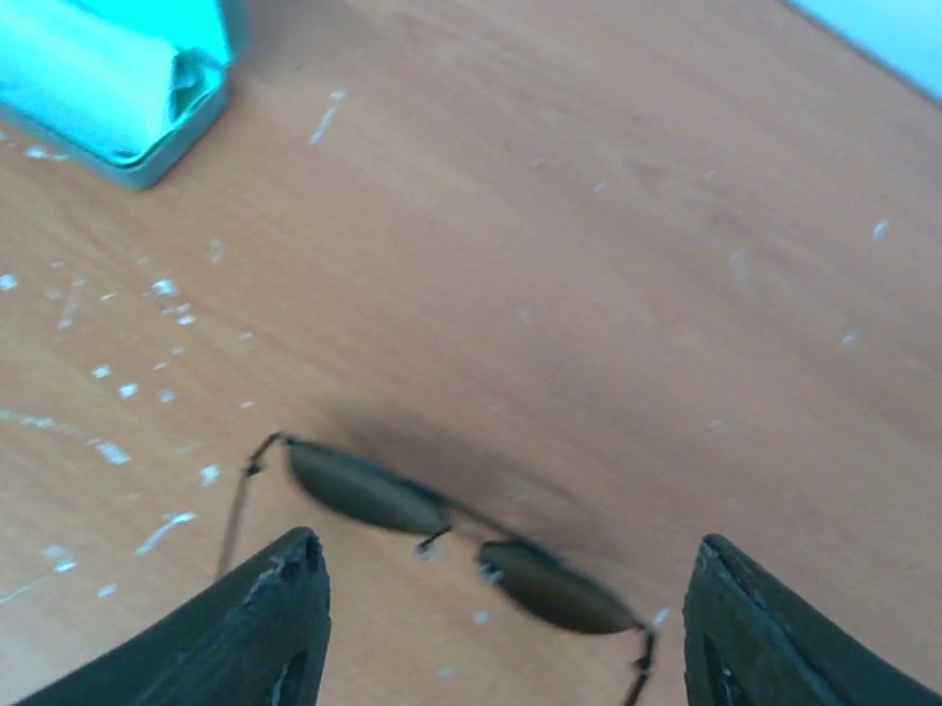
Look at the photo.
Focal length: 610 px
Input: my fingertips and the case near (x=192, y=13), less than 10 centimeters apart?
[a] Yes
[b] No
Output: b
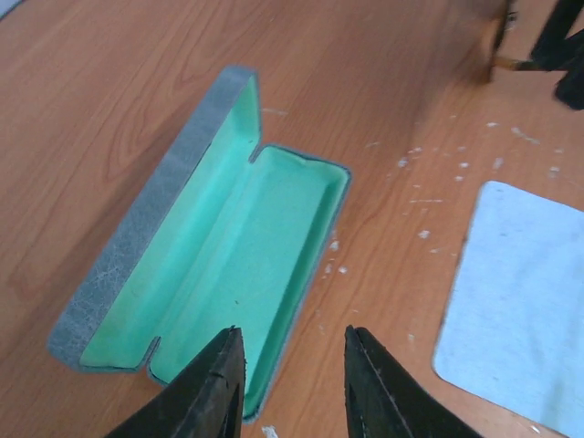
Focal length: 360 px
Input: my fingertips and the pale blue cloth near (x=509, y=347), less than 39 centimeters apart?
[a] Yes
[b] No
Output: a
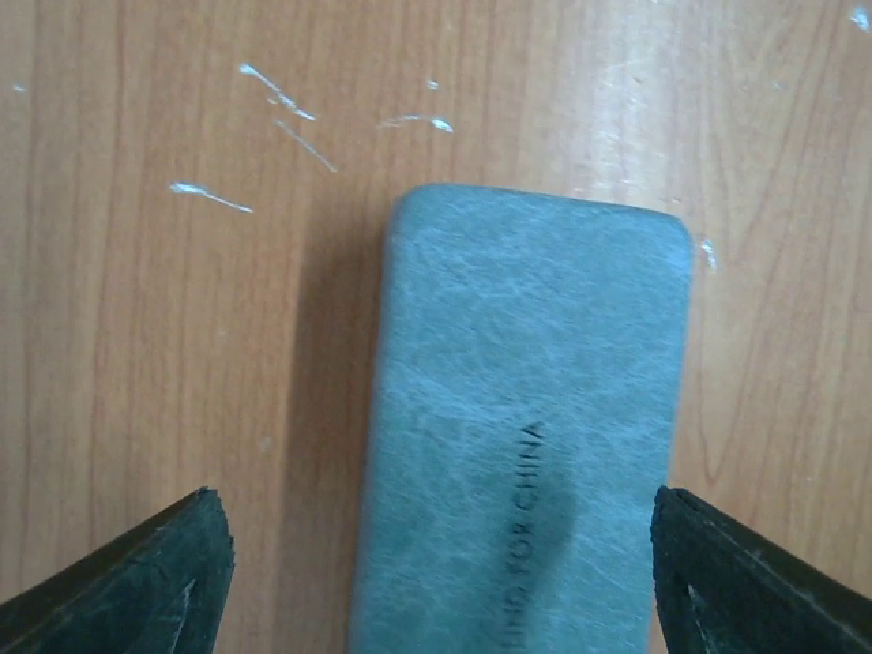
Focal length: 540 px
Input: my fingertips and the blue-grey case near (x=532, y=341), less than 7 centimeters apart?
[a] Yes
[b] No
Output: a
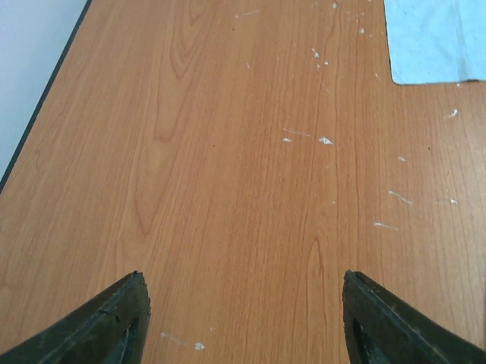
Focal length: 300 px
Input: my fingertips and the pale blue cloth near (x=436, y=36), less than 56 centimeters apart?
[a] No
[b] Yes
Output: b
